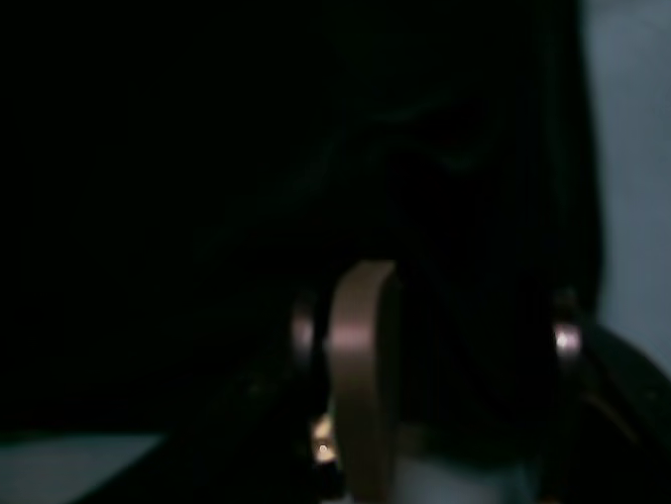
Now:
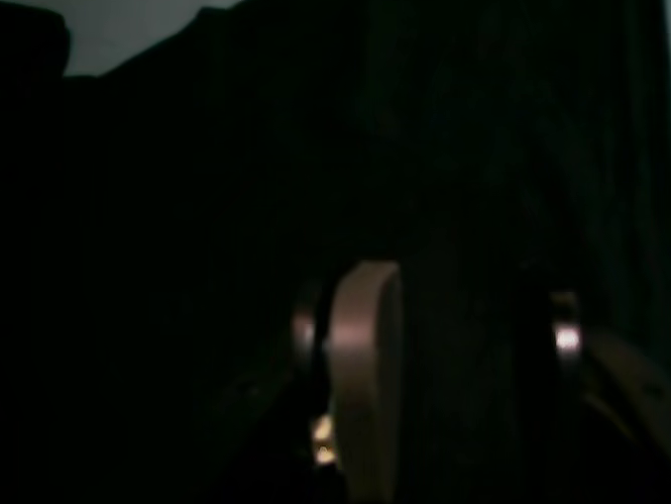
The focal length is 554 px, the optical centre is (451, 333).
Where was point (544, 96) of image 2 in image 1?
out of view
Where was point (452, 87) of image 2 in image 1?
out of view
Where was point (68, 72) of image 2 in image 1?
out of view
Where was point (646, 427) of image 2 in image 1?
on the gripper
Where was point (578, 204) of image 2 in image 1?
out of view
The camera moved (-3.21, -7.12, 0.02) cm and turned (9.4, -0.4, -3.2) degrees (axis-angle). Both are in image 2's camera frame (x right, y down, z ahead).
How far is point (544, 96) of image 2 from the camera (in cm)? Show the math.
In image 1: out of view, so can't triangulate
Estimated depth ≈ 18.4 cm
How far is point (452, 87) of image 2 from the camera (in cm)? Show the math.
In image 1: out of view, so can't triangulate
Estimated depth ≈ 19.6 cm
